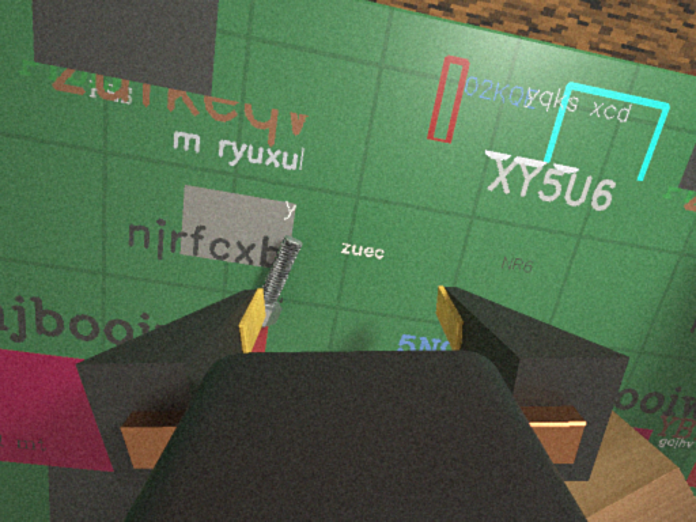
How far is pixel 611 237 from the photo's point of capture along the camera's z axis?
18.9cm

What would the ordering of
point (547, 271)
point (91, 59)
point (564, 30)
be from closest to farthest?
point (91, 59)
point (547, 271)
point (564, 30)

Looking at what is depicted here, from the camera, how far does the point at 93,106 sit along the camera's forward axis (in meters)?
0.161

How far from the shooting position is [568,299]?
7.77 inches

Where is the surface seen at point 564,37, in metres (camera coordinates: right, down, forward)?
(0.509, -0.525, 0.842)

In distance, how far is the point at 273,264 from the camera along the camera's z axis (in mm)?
174

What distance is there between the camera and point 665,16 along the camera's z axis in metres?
0.842

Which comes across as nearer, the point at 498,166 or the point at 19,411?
the point at 498,166

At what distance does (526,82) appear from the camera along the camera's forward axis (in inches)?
6.60

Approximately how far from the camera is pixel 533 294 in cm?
19.5

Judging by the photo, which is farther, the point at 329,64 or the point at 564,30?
the point at 564,30

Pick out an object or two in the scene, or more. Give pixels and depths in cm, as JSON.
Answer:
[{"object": "bolt", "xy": [279, 277], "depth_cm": 17.4}, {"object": "cube", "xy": [632, 481], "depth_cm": 17.3}]

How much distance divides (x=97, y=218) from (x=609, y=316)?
0.901 ft

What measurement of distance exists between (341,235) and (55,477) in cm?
22.0

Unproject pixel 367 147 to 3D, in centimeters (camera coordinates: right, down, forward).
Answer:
(0.9, -5.4, 17.1)

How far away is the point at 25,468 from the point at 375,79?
287 mm

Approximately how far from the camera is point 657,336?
0.676 ft

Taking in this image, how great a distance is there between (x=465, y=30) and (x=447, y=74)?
0.019 meters
